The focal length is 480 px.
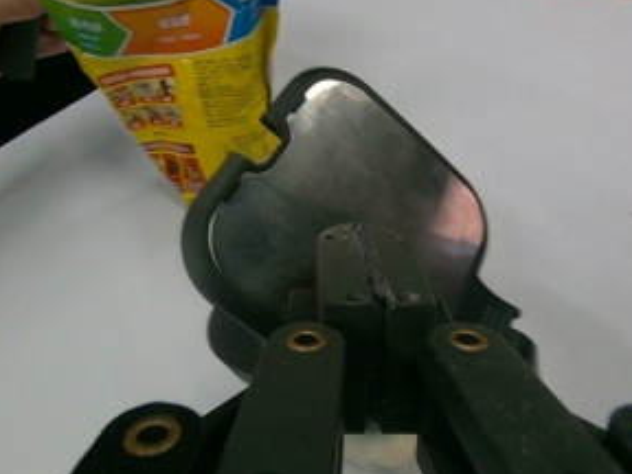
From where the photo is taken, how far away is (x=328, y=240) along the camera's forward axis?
106 mm

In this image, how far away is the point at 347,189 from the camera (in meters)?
0.13

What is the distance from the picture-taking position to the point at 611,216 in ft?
0.77

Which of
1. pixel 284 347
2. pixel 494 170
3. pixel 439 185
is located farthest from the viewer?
pixel 494 170

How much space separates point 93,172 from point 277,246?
1.060 ft

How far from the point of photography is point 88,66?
0.907ft

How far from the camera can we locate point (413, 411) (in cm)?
8.1

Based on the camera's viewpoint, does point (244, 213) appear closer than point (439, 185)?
Yes

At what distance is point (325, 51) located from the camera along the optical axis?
0.41 meters

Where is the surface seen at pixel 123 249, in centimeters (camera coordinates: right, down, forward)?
(-12.9, 0.8, 32.1)

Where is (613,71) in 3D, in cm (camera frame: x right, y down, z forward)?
(18.9, -10.5, 29.9)

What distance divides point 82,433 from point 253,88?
20.4 cm

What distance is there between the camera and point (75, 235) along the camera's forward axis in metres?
0.34

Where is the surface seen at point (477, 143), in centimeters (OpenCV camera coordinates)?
(9.9, -5.7, 29.3)

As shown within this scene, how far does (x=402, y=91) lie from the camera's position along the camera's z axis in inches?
13.59

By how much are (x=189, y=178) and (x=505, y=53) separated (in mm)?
238

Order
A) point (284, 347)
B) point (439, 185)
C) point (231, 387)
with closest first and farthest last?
point (284, 347) < point (439, 185) < point (231, 387)

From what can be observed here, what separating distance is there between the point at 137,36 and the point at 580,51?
0.28m

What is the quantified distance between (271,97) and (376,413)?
0.775ft

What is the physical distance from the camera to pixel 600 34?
325 millimetres

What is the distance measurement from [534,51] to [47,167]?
0.40 meters

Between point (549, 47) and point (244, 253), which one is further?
point (549, 47)

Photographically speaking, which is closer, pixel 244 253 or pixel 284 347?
pixel 284 347
